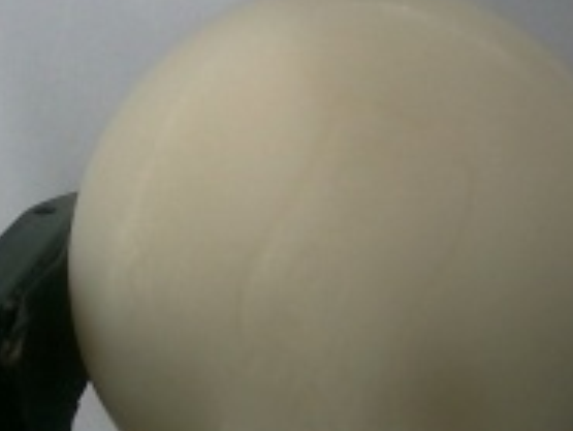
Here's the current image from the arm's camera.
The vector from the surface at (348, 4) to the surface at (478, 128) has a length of 17 millimeters.
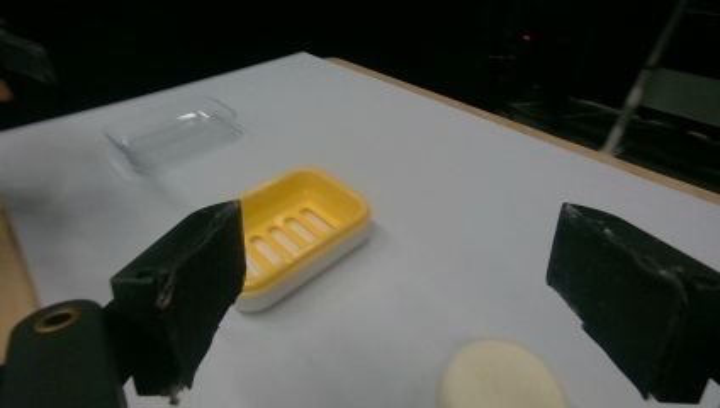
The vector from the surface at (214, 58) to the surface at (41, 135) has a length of 364 millimeters.
